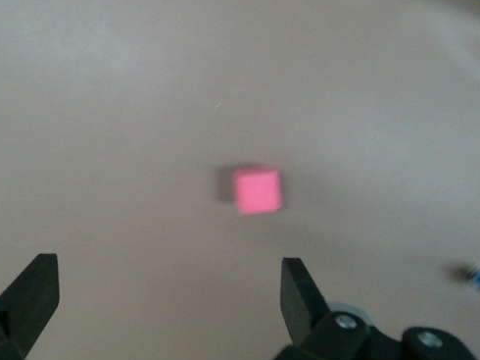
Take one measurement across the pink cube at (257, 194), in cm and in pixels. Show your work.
Actual size ~ 7.0 cm
Opposite edges: (255, 167), (259, 212)
Size in the image = sqrt((259 - 255)**2 + (212 - 167)**2) = 45 px
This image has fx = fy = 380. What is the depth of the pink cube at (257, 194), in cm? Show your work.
Distance from the camera = focal length * actual size / size in the image = 380 * 7.0 / 45 = 59.1 cm
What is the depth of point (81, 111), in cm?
63.6
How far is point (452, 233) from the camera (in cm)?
64.9
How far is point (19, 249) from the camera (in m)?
0.656
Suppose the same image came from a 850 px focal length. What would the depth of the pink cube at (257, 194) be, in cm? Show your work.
Distance from the camera = focal length * actual size / size in the image = 850 * 7.0 / 45 = 132.2 cm
